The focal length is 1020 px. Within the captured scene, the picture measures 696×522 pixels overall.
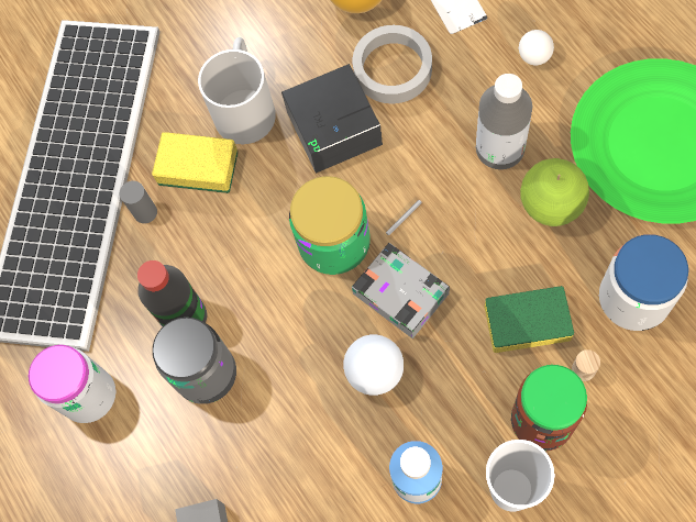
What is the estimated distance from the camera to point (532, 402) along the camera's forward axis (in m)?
1.01

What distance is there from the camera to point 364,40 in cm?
128.9

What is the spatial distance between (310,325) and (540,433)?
302 millimetres

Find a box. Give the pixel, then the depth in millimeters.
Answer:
(400, 290), 1164 millimeters

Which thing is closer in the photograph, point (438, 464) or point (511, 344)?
point (438, 464)

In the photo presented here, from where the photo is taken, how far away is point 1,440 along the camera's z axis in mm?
1170

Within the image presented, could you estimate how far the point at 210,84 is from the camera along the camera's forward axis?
4.089 feet

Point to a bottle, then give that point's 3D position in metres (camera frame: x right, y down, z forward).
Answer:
(416, 471), at (0.067, 0.208, 1.011)

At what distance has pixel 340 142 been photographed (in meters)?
1.21

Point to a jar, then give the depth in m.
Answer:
(549, 407), 1.010 m

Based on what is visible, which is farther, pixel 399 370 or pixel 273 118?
pixel 273 118

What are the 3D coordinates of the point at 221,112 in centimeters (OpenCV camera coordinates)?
(-14.8, -17.4, 120.6)

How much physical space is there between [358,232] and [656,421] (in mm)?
388

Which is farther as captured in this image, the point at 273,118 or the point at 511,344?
the point at 273,118

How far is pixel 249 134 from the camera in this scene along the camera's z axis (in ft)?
4.12

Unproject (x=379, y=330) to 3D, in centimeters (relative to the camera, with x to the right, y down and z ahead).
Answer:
(3.7, 8.0, 118.0)

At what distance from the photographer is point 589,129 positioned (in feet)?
4.05

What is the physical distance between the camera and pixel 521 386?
103.8cm

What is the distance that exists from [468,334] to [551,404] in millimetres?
180

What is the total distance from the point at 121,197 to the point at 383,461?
42.8 centimetres
